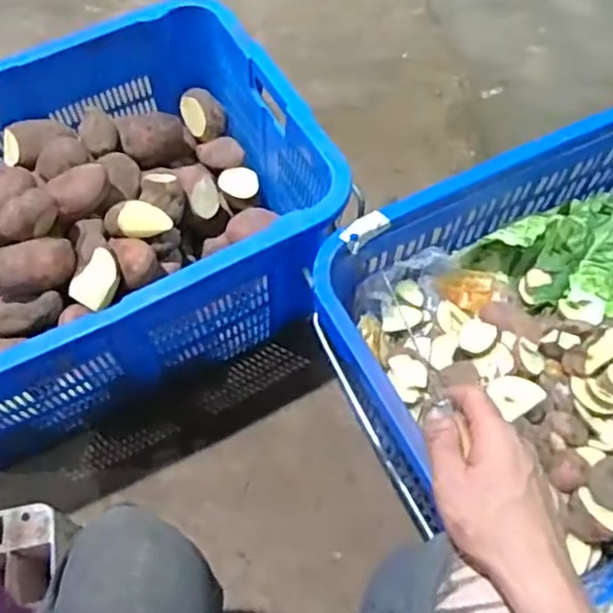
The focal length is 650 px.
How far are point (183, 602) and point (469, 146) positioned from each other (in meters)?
1.033

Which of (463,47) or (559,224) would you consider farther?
(463,47)

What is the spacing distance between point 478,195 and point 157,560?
58.6 cm

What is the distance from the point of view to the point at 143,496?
0.954m

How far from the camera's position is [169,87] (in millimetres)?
1029

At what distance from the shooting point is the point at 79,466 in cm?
96.9

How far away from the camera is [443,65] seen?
53.87 inches

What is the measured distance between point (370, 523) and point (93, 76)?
2.561 feet

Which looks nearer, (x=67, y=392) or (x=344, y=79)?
(x=67, y=392)

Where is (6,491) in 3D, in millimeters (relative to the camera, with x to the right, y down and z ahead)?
(-458, 279, 972)

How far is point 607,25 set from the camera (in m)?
1.458

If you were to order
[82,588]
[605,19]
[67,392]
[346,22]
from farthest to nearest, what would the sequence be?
[605,19]
[346,22]
[67,392]
[82,588]

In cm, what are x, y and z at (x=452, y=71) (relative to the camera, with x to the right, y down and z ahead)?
(30.2, -49.5, 135.5)

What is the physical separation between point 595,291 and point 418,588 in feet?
1.853

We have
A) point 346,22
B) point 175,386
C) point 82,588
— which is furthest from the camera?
point 346,22

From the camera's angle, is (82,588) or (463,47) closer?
(82,588)

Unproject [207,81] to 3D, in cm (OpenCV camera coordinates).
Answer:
(-16.3, -36.8, 101.9)

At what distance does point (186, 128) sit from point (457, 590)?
83.4cm

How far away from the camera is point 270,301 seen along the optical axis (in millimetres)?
925

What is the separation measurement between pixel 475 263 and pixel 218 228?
0.400 meters

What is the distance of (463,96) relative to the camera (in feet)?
4.314

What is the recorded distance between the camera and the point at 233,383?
1.025 m

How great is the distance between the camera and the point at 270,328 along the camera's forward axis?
1016 mm
